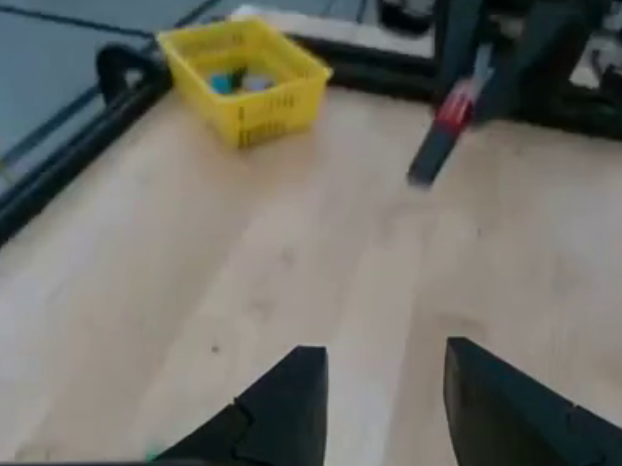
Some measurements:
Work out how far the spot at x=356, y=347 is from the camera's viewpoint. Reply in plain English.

The z-distance from the camera to the spot at x=356, y=347 is 12.8 inches.

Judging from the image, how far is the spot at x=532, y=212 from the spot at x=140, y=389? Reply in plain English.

The real-world distance between the spot at x=532, y=212 and the spot at x=140, y=389 is approximately 12.7 inches.

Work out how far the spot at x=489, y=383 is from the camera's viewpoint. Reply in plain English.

In camera coordinates, the spot at x=489, y=383 has a depth of 3.1 inches.

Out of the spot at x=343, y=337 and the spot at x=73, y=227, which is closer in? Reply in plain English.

Checking the spot at x=343, y=337 against the spot at x=73, y=227, the one with less depth is the spot at x=343, y=337.

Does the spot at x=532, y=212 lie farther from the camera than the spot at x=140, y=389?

Yes.

